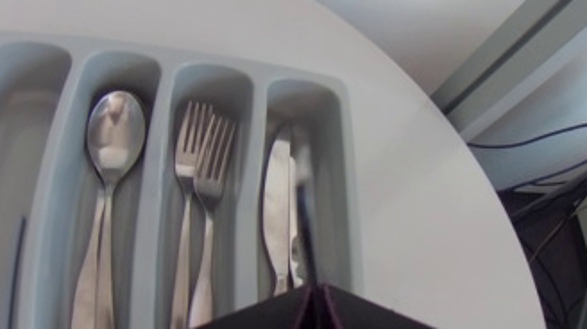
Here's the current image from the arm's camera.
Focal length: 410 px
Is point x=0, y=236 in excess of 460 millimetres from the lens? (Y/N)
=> N.
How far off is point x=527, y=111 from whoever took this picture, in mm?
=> 819 millimetres.
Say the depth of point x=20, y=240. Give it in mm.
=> 230 millimetres.
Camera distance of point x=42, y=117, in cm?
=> 27.1 centimetres.
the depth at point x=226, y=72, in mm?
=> 281 millimetres.
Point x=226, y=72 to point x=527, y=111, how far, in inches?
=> 31.2 inches.
